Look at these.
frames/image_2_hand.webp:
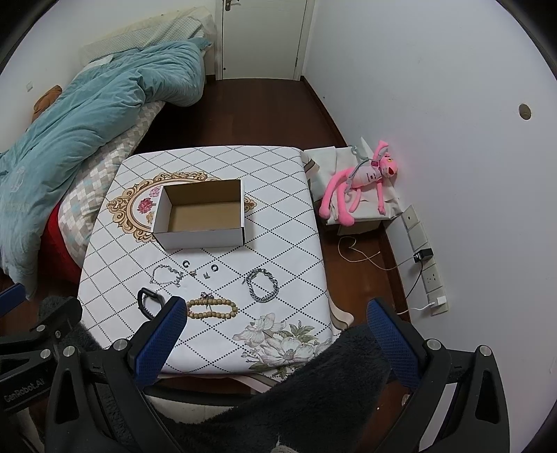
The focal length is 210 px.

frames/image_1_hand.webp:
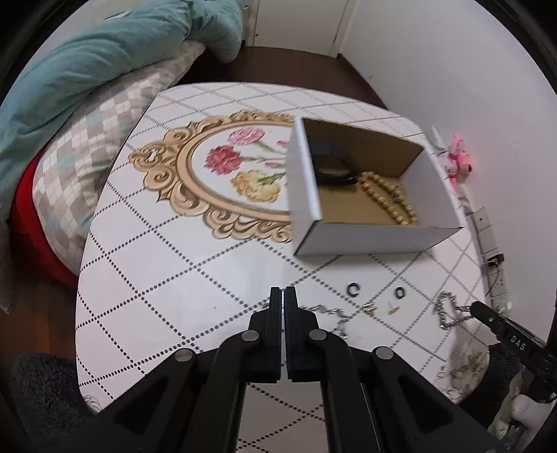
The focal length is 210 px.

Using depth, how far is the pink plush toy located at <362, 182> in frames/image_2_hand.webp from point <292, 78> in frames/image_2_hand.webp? Going straight from the pink plush toy located at <362, 182> in frames/image_2_hand.webp to point <292, 78> in frames/image_2_hand.webp covers 1866 millimetres.
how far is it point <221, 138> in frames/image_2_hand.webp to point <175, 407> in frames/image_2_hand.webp A string stretched from point <221, 138> in frames/image_2_hand.webp to point <175, 407> in frames/image_2_hand.webp would measure 1395 millimetres.
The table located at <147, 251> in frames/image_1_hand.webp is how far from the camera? From the lens, the table located at <147, 251> in frames/image_1_hand.webp is about 177 millimetres away.
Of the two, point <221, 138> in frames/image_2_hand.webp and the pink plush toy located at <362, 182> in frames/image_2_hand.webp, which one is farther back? Between the pink plush toy located at <362, 182> in frames/image_2_hand.webp and point <221, 138> in frames/image_2_hand.webp, the one that lies farther from the camera is point <221, 138> in frames/image_2_hand.webp.
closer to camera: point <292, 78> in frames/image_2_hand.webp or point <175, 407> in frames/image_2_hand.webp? Between point <292, 78> in frames/image_2_hand.webp and point <175, 407> in frames/image_2_hand.webp, the one closer to the camera is point <175, 407> in frames/image_2_hand.webp.
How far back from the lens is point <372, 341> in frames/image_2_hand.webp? The distance from the camera to point <372, 341> in frames/image_2_hand.webp is 302 millimetres.
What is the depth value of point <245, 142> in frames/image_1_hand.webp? The distance between the lens and point <245, 142> in frames/image_1_hand.webp is 251 millimetres.
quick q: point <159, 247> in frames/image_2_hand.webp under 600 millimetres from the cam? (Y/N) Y
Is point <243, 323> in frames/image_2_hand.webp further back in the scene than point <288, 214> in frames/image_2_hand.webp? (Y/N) N
